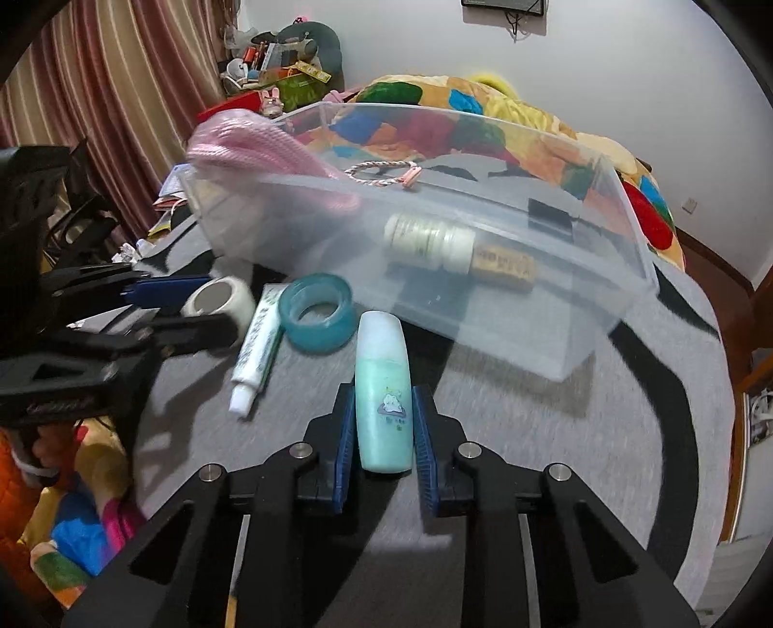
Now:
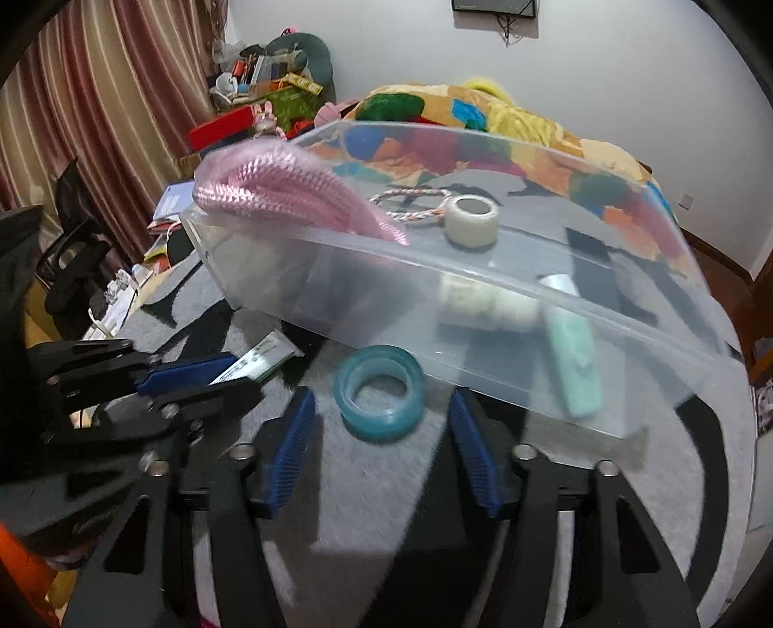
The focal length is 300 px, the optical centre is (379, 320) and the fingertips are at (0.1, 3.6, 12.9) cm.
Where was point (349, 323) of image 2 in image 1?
[309, 263]
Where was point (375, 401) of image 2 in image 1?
[313, 321]
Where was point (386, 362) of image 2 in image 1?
[326, 288]
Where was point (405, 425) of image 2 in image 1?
[333, 339]
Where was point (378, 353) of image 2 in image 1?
[318, 280]
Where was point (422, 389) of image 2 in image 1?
[351, 309]
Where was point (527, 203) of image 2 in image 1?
[504, 182]
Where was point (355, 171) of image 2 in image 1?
[350, 154]
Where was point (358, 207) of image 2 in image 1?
[306, 160]
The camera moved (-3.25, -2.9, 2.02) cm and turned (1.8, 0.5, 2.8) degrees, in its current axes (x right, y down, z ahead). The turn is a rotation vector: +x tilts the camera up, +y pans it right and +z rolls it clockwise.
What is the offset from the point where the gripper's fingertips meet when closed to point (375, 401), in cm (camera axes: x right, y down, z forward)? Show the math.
Same point in image 1: (313, 321)
Lens distortion: small
Corrected for the turn = (313, 321) rotated by (-1.8, -0.5, -2.8) degrees = (311, 334)
Disparity in y = 334 - 401 = -67 px
Pixels from centre = 334 - 320 = 14 px
Depth = (focal length * move down - pixels from centre * move ahead) / disparity = (300 * (-2.9) - 14 * 2.02) / (-67) = (-870 - 28.28) / (-67) = -898.28 / (-67) = 13.4 cm
Right of the camera = (x - centre x) * depth / focal length = (375 - 379) * 13.4 / 300 = -0.2 cm
Down from the camera = (y - centre y) * depth / focal length = (401 - 320) * 13.4 / 300 = 3.6 cm
From the fingertips = (right, down, depth) - fingertips = (-0.2, 3.6, 13.4) - (0.1, 3.6, 12.9) = (-0.3, 0.0, 0.5) cm
If I closed now, would that point be between the fingertips? yes
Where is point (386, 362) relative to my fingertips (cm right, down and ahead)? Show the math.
Same point in image 1: (326, 288)
Lens distortion: small
Corrected for the turn = (326, 288) rotated by (-1.8, -0.5, -2.8) degrees = (322, 300)
Disparity in x = 322 - 386 = -64 px
Pixels from centre = 322 - 379 = -57 px
Depth = (focal length * move right - pixels from centre * move ahead) / disparity = (300 * (-3.25) - (-57) * 2.02) / (-64) = (-975 - (-115.14)) / (-64) = -859.86 / (-64) = 13.4 cm
Right of the camera = (x - centre x) * depth / focal length = (386 - 379) * 13.4 / 300 = 0.3 cm
Down from the camera = (y - centre y) * depth / focal length = (362 - 320) * 13.4 / 300 = 1.9 cm
From the fingertips = (right, down, depth) - fingertips = (0.3, 1.9, 13.4) - (0.1, 3.6, 12.9) = (0.2, -1.7, 0.5) cm
If I closed now, would that point be between the fingertips? maybe
